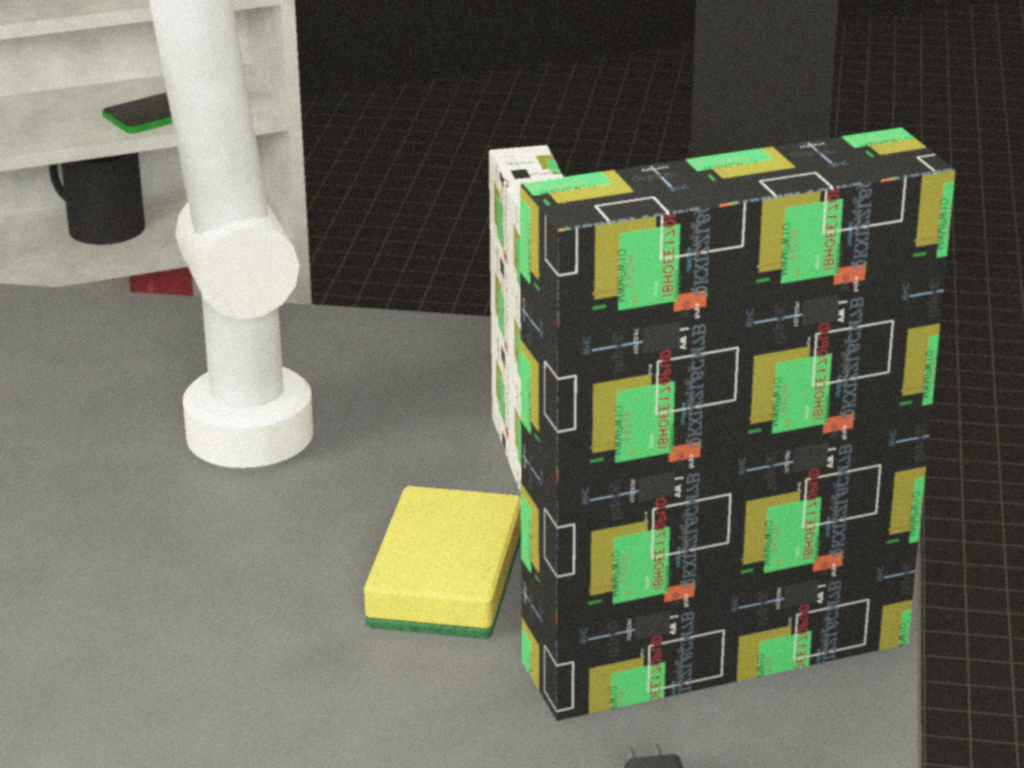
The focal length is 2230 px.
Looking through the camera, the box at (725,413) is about 105.6 cm away.
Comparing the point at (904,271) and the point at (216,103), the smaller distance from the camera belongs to the point at (904,271).
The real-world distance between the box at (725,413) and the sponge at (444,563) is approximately 20.8 cm.
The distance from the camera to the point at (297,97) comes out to 243.9 cm.
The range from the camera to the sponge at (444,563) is 118.9 cm.
